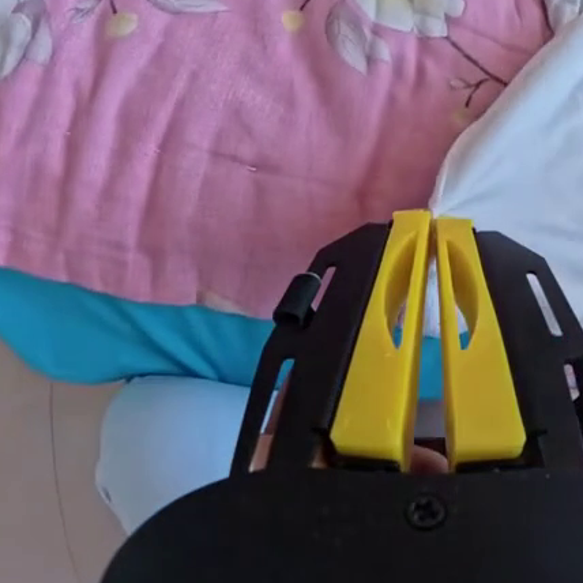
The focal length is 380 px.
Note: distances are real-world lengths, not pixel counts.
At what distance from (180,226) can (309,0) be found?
0.433 feet

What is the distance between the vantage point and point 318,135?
17.0 centimetres

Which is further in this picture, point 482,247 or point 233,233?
point 233,233

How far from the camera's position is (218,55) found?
0.16 meters

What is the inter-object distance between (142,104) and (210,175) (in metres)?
0.05

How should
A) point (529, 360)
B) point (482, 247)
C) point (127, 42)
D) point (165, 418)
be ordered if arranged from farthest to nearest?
point (165, 418), point (127, 42), point (482, 247), point (529, 360)

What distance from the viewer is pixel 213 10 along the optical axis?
0.536 ft

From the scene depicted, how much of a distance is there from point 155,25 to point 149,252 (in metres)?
0.11

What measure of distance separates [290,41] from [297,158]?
0.06 m

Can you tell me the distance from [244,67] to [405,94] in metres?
0.08

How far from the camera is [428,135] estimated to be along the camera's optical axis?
0.18 metres

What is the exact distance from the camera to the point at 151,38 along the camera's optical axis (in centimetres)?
15.9

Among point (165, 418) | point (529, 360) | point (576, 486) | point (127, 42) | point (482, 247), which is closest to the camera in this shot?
point (576, 486)

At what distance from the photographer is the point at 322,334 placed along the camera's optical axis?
0.279 feet

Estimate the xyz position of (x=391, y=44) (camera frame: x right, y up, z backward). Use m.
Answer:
(0.045, 0.131, -0.172)

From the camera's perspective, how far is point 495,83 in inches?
7.11

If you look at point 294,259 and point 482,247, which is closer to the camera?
point 482,247

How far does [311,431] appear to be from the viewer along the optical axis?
7.1cm

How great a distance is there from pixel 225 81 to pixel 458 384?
0.533ft

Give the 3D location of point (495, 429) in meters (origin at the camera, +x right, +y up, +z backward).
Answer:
(0.034, -0.026, -0.060)

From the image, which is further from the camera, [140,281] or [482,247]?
[140,281]

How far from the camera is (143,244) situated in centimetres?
17.0

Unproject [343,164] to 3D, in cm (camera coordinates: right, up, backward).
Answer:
(2.3, 5.9, -17.2)
